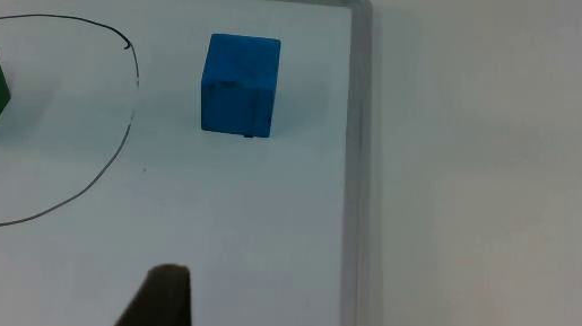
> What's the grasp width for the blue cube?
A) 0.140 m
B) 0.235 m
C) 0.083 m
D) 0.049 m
D
